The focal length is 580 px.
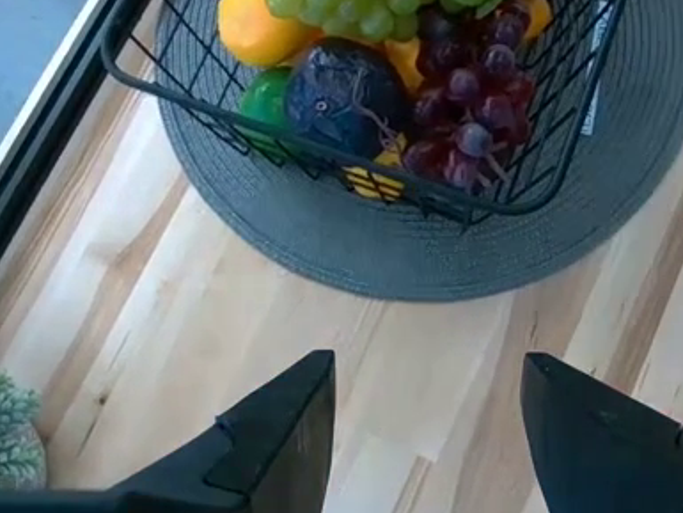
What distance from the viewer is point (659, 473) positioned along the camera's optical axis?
0.197 feet

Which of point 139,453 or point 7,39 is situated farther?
point 7,39

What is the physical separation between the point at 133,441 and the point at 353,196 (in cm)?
20.5

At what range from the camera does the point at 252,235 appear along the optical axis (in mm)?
377

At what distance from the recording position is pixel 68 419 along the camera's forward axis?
369mm

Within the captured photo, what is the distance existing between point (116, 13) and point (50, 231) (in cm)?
15.4

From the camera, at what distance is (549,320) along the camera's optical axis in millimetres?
339

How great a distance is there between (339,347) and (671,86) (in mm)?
271

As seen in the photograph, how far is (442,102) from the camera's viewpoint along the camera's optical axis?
28.0 centimetres

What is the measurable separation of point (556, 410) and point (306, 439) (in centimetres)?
3.9

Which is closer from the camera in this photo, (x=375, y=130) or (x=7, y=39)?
(x=375, y=130)

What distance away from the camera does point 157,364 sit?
36.8 centimetres

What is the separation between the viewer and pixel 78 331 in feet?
1.251

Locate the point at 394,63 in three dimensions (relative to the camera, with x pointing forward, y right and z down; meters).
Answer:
(0.291, 0.027, -0.097)

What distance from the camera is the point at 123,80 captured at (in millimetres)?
270

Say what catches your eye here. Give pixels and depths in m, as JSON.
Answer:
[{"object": "dark purple rounded fruit", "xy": [339, 100], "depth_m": 0.283}]

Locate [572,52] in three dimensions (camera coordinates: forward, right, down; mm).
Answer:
(372, 152, -135)

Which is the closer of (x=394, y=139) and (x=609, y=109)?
(x=394, y=139)
